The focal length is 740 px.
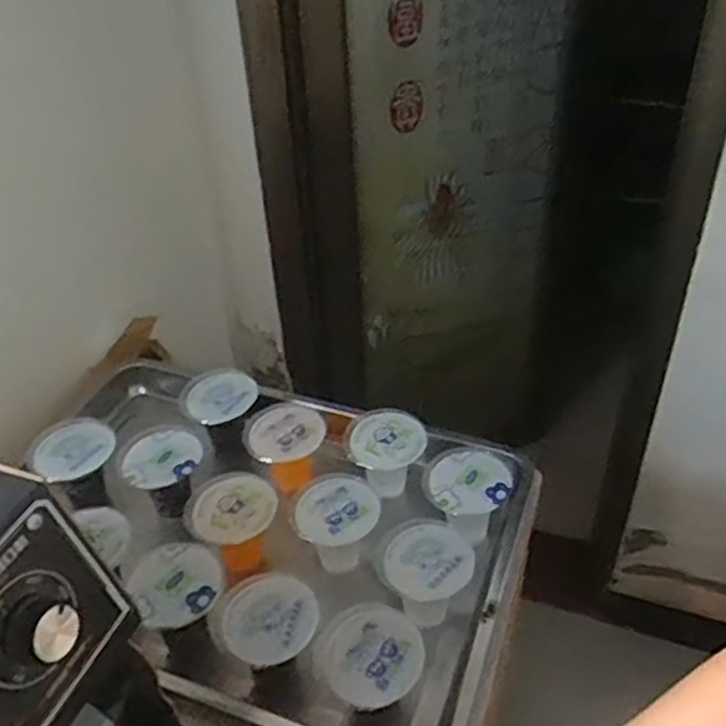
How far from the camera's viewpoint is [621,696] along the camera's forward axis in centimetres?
161.8

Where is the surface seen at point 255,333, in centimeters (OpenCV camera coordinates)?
(-21.6, -5.9, 149.1)

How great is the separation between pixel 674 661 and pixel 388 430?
113.7cm

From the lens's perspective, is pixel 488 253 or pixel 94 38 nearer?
pixel 94 38

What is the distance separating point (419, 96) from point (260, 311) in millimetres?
516

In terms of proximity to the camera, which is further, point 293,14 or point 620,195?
point 620,195

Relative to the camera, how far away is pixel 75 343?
1.472m

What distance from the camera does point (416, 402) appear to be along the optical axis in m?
1.721

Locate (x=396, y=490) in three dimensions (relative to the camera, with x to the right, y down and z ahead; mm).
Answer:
(41, 156, 911)

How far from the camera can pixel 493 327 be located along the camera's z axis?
71.51 inches

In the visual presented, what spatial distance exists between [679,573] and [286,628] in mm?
1108

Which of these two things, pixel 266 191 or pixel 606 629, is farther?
pixel 606 629

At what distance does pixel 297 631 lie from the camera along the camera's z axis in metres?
0.680

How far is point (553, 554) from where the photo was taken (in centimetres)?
181.4

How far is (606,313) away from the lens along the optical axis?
173.1 cm

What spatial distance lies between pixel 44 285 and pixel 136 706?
3.562 ft

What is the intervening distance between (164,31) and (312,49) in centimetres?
23.7

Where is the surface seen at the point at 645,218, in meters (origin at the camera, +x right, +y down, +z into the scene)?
(0.566, -0.288, 1.453)

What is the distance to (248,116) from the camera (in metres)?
1.225

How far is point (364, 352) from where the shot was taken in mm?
1606

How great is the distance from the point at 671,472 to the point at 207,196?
101.3 centimetres

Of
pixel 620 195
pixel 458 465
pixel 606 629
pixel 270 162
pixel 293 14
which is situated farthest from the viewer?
pixel 606 629

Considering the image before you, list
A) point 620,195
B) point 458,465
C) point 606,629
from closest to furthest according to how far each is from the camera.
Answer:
point 458,465
point 620,195
point 606,629
